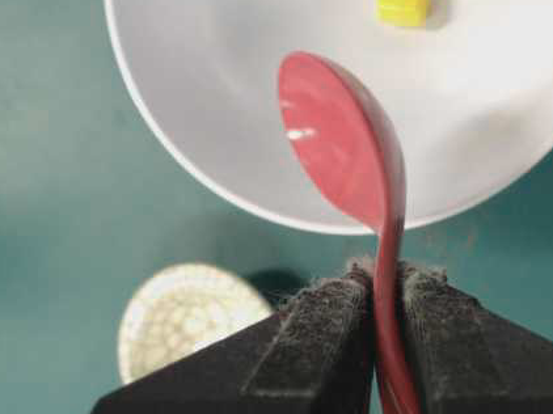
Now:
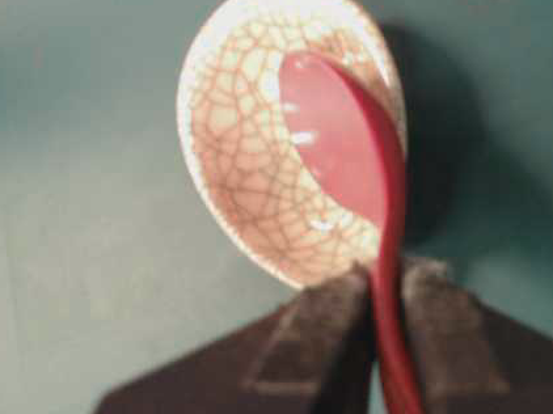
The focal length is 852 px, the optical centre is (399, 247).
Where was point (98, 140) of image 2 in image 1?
[50, 326]
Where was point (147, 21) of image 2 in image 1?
[84, 231]
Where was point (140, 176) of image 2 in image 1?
[88, 361]
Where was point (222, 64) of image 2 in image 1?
[152, 320]
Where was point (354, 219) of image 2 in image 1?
out of view
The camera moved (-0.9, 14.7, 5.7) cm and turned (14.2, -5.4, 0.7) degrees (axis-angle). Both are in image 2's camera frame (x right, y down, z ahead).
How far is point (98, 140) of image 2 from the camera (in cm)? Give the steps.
Same point in image 1: (50, 326)
Lens distortion: small
Corrected for the turn = (50, 326) rotated by (-14.2, 5.4, -0.7) degrees = (127, 546)
Parallax in y = 546 - 140 = 406 px
Pixels from centre = 546 - 247 = 299 px
Depth = (focal length * move down - pixels from centre * move ahead) / parallax = (852 * 14.7 - 299 * 5.7) / 406 = (12524.4 - 1704.3) / 406 = 10820.1 / 406 = 26.7 cm
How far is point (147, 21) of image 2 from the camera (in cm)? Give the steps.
Same point in image 1: (84, 231)
Lens distortion: small
Corrected for the turn = (84, 231) rotated by (-14.2, 5.4, -0.7) degrees = (167, 446)
Parallax in y = 446 - 21 = 425 px
Pixels from centre = 446 - 247 = 199 px
Depth = (focal length * move down - pixels from centre * move ahead) / parallax = (852 * 14.7 - 199 * 5.7) / 425 = (12524.4 - 1134.3) / 425 = 11390.1 / 425 = 26.8 cm
